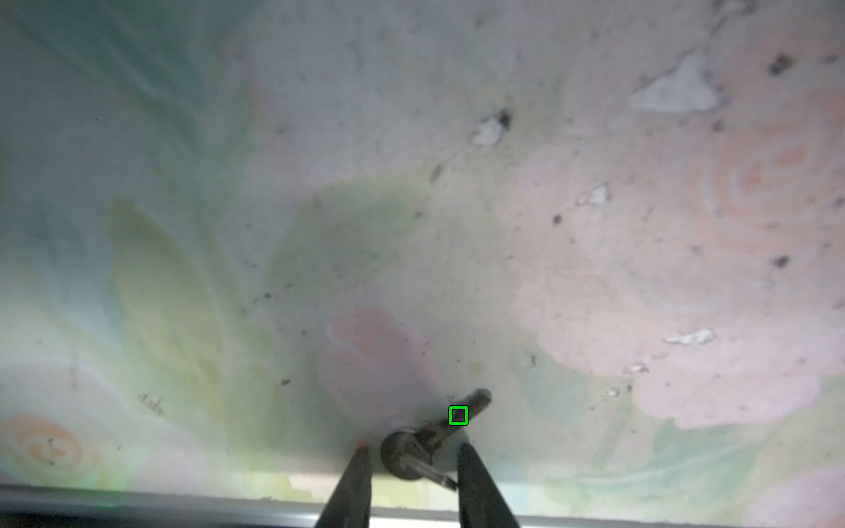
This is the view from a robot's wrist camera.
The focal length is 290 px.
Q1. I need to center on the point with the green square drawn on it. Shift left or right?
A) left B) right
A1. B

